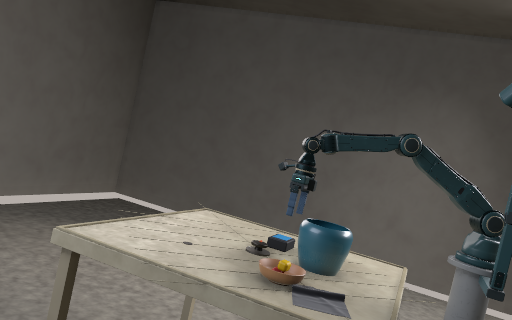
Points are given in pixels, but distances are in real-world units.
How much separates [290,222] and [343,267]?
3.618 metres

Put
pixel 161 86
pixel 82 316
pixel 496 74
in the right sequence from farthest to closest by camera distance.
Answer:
pixel 161 86, pixel 496 74, pixel 82 316

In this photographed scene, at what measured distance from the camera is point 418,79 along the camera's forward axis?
5.000 metres

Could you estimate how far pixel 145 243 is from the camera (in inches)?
60.67

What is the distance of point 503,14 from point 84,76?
455.5 cm

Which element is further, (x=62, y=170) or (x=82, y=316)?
(x=62, y=170)

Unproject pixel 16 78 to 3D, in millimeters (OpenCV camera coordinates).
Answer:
(-2451, -834, 4556)

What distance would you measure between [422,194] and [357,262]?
3.235 m

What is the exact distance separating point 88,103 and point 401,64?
3.797m

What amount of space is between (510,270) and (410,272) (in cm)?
98.1

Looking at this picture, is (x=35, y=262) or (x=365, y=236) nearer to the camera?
(x=35, y=262)

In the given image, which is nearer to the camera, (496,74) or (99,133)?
(496,74)

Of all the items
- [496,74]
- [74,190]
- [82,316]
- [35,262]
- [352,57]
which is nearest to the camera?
[82,316]

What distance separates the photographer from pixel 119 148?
629.3 cm

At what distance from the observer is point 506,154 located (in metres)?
4.655

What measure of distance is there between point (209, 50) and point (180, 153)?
1.439 meters

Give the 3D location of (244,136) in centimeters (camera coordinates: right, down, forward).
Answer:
(-14.8, -30.2, 572.5)

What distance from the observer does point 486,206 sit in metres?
1.430

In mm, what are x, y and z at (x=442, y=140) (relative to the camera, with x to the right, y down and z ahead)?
(2045, -214, 4883)

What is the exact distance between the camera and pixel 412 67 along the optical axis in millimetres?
5029

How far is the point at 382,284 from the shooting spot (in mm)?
1719

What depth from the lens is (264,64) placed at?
5672 mm

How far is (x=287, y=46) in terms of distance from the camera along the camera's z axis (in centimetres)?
557.2
